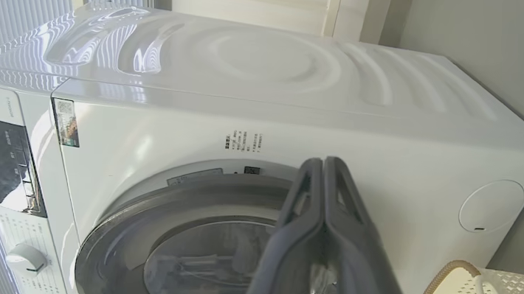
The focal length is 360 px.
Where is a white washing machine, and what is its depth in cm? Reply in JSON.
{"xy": [150, 115], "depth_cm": 41.5}
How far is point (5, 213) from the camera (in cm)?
49.0
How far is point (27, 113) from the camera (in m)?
0.41
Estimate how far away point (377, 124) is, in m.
0.47
